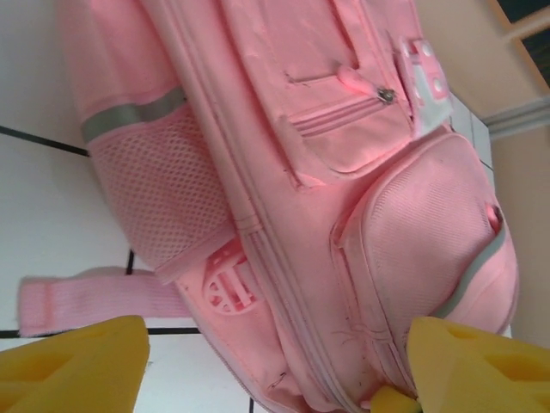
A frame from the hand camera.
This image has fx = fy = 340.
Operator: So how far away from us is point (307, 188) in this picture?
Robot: approximately 168 millimetres
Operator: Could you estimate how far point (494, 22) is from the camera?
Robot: approximately 503 millimetres
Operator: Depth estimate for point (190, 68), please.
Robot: approximately 142 millimetres
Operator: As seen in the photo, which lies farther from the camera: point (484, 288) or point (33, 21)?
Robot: point (484, 288)
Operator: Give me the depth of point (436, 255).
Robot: approximately 222 millimetres
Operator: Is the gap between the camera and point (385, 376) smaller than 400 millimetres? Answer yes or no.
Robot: yes
